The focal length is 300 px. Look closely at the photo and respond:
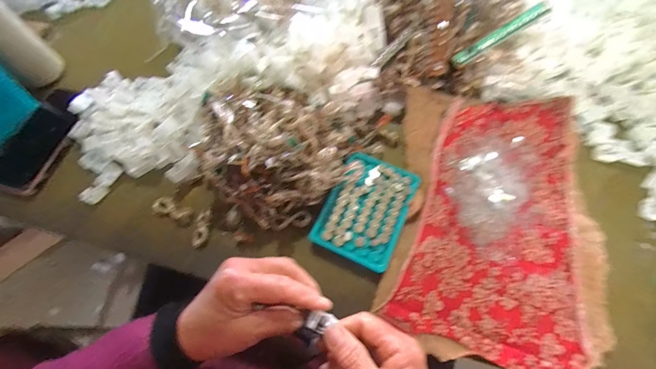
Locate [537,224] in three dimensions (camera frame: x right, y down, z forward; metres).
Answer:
(0.254, 0.048, 0.365)

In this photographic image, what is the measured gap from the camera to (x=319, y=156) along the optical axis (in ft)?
1.147

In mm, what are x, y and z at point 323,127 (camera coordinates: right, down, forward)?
(-6, -69, 362)

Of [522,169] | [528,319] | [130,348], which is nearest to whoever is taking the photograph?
[130,348]

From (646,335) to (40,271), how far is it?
142.6cm

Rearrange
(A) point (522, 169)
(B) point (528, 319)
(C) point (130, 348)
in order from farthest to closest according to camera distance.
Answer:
(A) point (522, 169) > (B) point (528, 319) > (C) point (130, 348)

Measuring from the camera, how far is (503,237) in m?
0.362

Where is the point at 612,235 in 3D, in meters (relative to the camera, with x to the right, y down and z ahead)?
(0.352, 0.063, 0.373)

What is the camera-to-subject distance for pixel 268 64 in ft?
1.292

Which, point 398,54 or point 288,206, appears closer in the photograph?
point 288,206

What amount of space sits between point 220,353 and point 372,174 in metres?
0.252

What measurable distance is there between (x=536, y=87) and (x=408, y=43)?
0.196 meters

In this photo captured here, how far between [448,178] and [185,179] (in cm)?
34.4

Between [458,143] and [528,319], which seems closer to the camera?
[528,319]

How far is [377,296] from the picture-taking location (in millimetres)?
337

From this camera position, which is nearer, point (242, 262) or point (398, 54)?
point (242, 262)

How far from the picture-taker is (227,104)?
1.178ft

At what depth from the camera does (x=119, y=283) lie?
40.34 inches

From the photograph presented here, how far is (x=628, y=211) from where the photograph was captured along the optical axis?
0.380 meters

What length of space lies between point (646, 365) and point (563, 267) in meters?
0.123

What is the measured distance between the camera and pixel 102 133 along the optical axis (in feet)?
1.342

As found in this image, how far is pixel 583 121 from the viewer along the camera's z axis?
0.422 meters

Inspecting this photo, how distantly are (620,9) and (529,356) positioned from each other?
1.729ft
